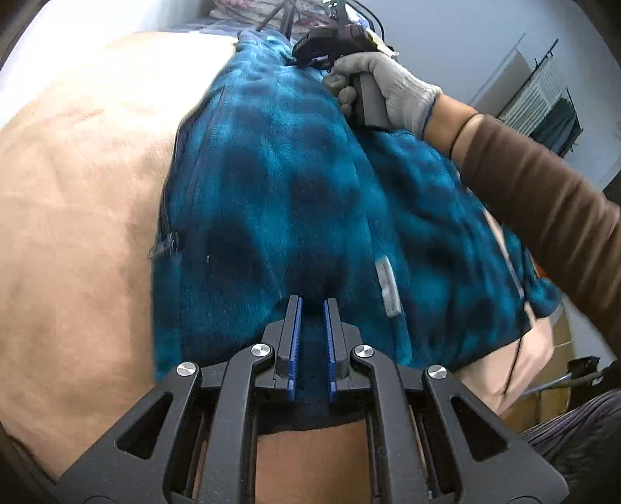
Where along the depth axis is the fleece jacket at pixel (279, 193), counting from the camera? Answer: 12.9 centimetres.
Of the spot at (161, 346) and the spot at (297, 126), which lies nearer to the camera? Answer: The spot at (161, 346).
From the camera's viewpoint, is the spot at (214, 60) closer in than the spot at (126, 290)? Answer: No.
